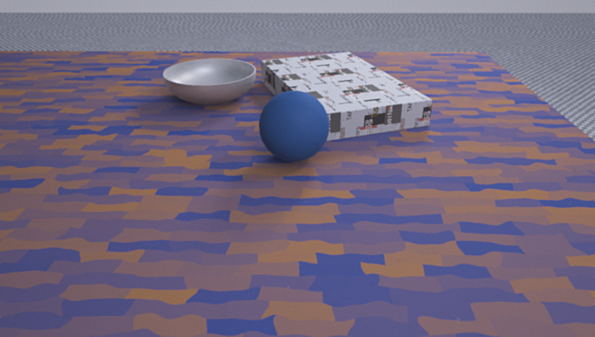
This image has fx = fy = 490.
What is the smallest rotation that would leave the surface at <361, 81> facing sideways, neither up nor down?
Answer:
90°
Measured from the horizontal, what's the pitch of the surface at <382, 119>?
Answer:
90°
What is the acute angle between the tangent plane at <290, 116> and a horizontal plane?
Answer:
52°
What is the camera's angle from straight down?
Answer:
62°
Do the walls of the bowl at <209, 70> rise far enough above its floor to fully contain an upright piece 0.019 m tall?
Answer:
yes
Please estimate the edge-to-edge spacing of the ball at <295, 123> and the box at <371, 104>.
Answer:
0.010 m
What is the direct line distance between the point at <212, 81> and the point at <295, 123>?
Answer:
0.273 m
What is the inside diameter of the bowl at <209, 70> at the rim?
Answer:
0.112 m
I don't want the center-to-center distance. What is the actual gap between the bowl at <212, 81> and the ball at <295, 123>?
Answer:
0.114 m
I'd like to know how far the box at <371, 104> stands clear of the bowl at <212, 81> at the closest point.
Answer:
0.020 m
